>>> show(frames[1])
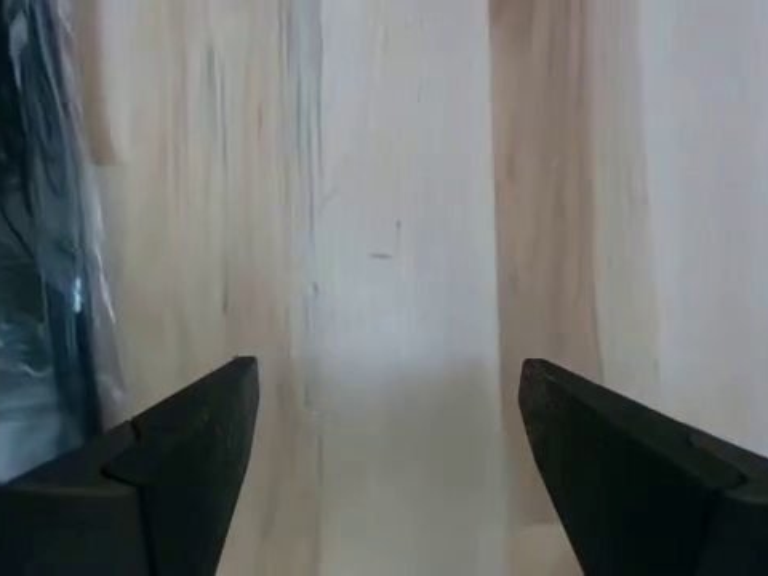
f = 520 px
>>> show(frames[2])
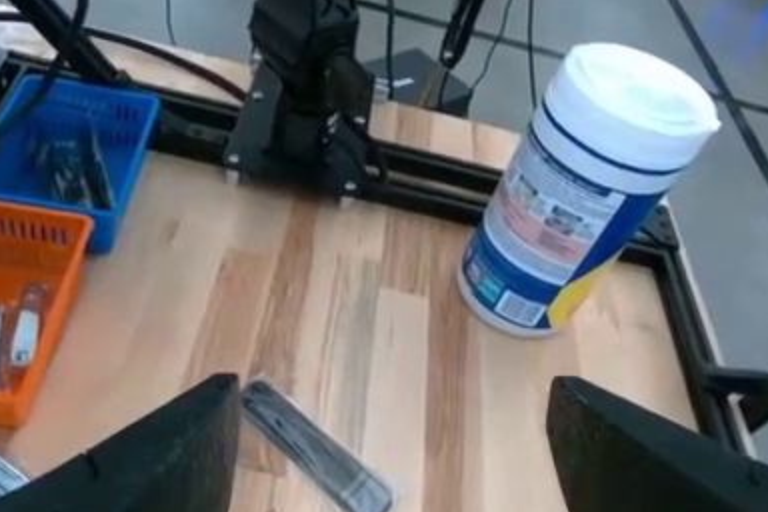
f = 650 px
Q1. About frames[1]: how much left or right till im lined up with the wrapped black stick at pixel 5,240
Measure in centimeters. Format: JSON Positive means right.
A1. {"right_cm": -8.4}

